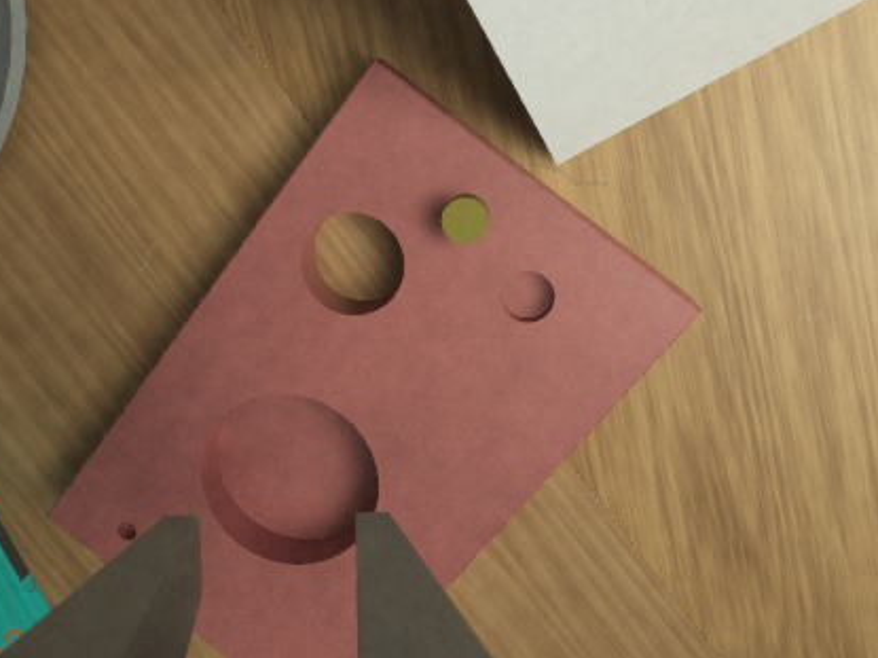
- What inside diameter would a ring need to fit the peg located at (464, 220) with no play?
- 0.9 cm
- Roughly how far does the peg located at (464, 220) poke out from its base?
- 0.6 cm
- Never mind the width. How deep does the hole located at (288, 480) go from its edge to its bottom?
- 1.1 cm
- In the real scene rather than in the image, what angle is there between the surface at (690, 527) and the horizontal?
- 0 deg
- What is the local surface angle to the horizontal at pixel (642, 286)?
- 1 deg
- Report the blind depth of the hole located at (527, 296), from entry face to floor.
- 0.4 cm
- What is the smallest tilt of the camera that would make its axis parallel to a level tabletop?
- 74 deg
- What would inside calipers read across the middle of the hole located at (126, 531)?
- 0.4 cm
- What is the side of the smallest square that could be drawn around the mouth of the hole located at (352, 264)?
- 2.1 cm
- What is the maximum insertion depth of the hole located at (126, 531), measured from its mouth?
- 0.4 cm
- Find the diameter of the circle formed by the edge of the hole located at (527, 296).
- 1.0 cm
